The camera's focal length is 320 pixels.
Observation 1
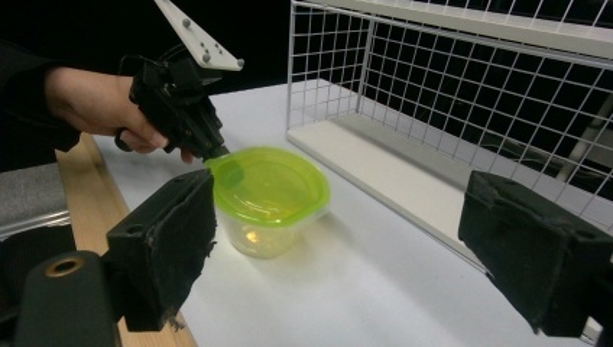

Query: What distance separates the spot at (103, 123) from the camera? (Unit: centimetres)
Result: 31.5
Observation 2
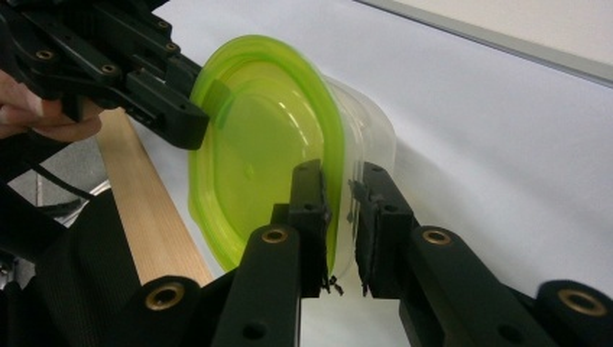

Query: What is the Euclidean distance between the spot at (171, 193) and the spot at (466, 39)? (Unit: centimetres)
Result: 24.0
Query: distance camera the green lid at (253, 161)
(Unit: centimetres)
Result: 14.2
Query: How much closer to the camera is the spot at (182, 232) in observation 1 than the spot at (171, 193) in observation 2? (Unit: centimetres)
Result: 16.0
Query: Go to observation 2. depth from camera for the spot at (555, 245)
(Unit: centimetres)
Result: 13.8
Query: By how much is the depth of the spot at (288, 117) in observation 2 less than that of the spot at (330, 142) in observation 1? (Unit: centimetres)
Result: 33.5
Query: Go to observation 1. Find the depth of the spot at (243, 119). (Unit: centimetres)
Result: 52.6
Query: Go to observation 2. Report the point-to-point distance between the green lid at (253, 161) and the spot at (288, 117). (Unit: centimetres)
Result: 3.4
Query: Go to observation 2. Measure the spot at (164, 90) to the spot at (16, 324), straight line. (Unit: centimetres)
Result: 25.1
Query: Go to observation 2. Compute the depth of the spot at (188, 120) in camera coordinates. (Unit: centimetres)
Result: 14.5
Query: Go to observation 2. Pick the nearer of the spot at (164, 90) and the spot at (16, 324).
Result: spot at (164, 90)
